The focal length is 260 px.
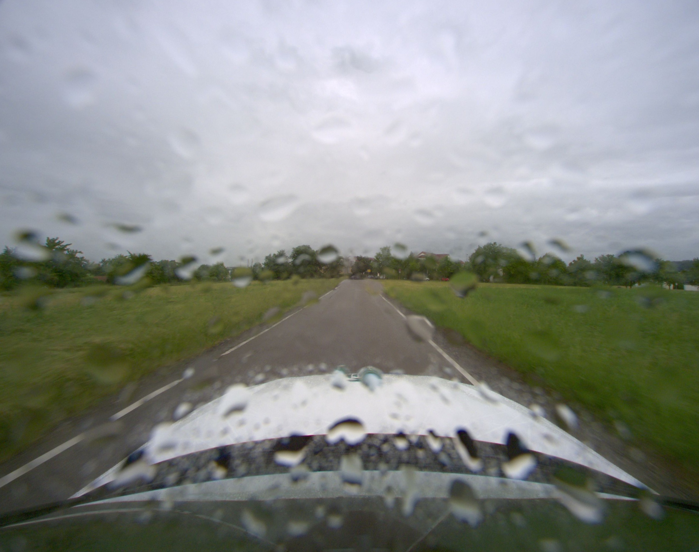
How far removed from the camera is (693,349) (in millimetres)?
4415

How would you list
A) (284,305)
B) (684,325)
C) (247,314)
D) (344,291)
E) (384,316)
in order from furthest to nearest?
(344,291)
(284,305)
(384,316)
(247,314)
(684,325)

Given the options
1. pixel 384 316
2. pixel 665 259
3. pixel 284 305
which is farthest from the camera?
pixel 665 259

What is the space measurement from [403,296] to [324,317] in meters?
7.38

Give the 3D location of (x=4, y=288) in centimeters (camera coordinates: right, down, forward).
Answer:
(-4633, 180, 3466)

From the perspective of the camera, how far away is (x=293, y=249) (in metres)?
78.0

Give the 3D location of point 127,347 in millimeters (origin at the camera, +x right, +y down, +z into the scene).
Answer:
(-3611, 1146, 4156)

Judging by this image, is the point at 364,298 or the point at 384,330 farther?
the point at 364,298

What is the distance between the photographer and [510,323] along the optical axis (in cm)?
609

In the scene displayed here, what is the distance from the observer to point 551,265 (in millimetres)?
62693

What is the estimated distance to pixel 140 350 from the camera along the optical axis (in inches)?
180

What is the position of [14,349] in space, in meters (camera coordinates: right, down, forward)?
(-5.99, 1.30, 4.60)

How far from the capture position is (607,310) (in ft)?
27.4

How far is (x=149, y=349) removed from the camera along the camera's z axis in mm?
4797

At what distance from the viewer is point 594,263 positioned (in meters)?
64.2

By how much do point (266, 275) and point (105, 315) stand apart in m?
66.6

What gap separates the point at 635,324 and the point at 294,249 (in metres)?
76.5

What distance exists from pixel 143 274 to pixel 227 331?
55.2m

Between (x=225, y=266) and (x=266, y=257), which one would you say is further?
(x=225, y=266)

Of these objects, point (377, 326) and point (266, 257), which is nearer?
point (377, 326)

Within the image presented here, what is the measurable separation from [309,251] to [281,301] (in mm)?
66635

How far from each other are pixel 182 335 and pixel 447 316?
7145mm

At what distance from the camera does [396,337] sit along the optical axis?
658 centimetres
